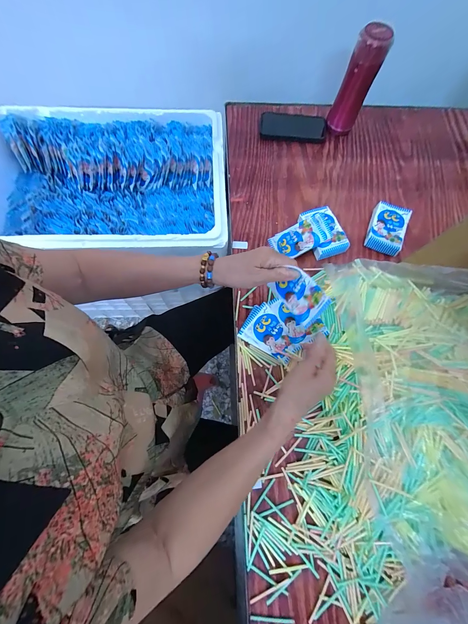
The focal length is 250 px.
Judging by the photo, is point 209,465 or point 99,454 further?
point 209,465

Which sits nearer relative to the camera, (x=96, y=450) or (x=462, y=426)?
(x=96, y=450)

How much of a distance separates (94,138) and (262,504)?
2.852ft

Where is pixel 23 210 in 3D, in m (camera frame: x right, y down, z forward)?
(-0.539, -0.259, 0.634)

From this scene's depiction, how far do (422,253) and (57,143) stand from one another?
2.787ft

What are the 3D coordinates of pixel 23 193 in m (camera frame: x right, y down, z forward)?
(-0.557, -0.314, 0.655)

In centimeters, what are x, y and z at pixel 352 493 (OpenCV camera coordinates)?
(17.6, 26.9, 36.8)

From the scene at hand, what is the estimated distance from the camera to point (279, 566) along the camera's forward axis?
1.183ft

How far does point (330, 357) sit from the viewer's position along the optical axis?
353mm

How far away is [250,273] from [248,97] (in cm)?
60.6

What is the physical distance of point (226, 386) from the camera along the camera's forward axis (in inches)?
40.74

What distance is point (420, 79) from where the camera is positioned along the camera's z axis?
796 mm

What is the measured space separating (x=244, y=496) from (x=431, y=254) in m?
0.461

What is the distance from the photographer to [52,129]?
62.3 cm

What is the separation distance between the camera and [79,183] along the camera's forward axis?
0.656 m

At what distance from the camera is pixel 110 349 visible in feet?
0.995

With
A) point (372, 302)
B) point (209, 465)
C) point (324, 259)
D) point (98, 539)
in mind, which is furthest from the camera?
point (324, 259)

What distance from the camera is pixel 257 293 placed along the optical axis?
500 millimetres

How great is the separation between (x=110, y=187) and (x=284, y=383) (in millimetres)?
693

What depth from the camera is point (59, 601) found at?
0.518 ft

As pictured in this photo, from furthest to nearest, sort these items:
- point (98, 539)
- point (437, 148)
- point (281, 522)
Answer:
point (437, 148), point (281, 522), point (98, 539)

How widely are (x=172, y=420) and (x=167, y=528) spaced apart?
0.156 m

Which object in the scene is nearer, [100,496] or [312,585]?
[100,496]
